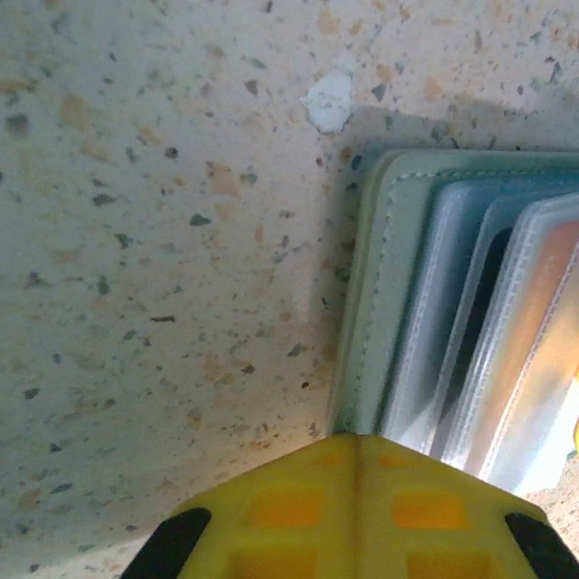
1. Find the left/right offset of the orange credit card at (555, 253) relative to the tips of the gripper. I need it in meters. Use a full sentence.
Lining my fingers up with the orange credit card at (555, 253) takes a sideways move of 0.038 meters to the right.
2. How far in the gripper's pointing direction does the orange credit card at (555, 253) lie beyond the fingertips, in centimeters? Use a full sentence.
The orange credit card at (555, 253) lies ahead of the gripper tips, along the gripper axis, by 1.7 centimeters.
